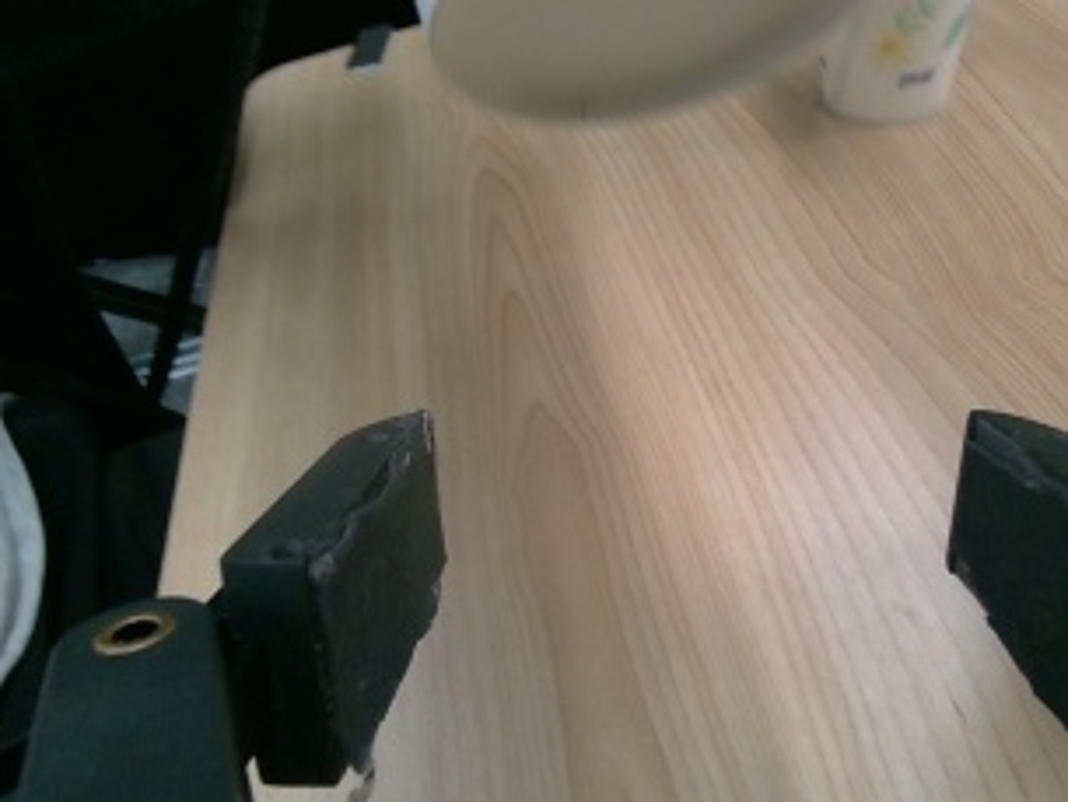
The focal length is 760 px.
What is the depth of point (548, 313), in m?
0.279
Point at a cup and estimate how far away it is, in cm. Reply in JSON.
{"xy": [891, 50], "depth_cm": 28.9}
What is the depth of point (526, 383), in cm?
26.0
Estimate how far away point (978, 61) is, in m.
0.335
